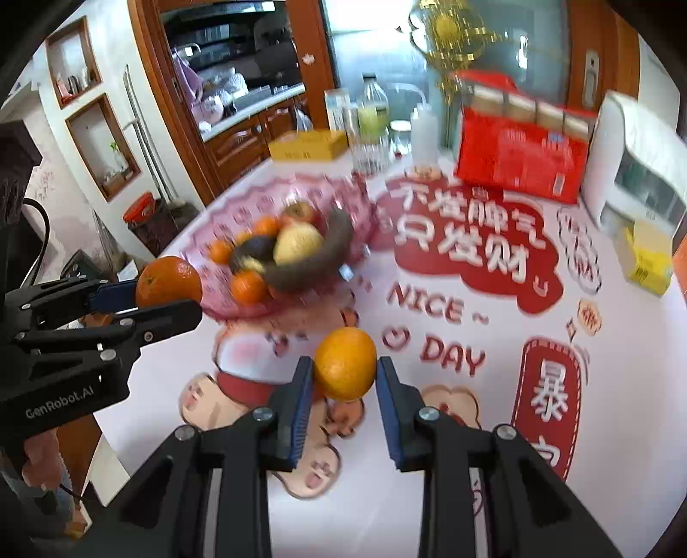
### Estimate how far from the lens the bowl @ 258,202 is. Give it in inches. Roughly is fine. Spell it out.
Sixteen inches

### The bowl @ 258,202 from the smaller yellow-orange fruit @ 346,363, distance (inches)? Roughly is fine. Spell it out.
Fifteen inches

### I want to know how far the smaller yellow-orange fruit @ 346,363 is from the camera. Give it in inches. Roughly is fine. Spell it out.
Four inches

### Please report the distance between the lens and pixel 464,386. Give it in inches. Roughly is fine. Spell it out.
Nine inches

